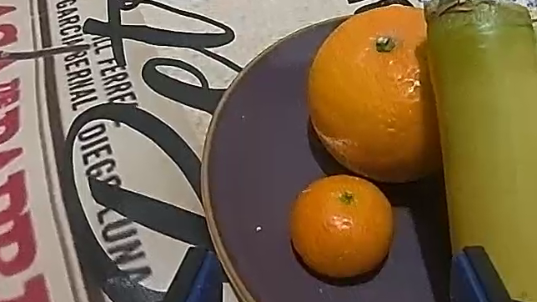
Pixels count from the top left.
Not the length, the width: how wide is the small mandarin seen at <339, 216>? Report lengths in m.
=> About 0.033 m.
